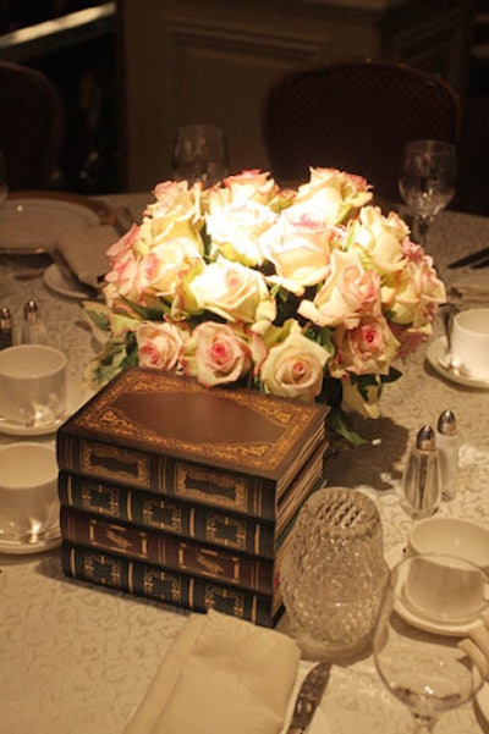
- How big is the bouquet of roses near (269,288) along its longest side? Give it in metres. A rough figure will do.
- 0.35 metres
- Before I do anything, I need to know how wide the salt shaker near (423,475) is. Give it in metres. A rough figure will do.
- 0.03 metres
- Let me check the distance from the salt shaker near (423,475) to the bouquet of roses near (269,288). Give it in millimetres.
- 237 millimetres
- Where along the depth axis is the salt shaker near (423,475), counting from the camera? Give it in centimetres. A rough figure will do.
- 183 centimetres
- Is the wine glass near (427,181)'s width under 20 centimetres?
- yes
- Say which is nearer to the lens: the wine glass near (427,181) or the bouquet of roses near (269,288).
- the bouquet of roses
